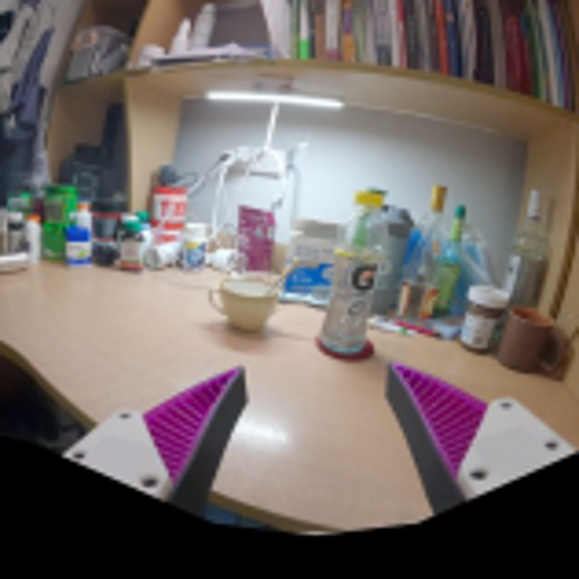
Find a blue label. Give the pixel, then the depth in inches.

x=309, y=280, 28 in

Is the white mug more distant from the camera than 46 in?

no

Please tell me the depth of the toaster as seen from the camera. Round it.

I can't spot any toaster.

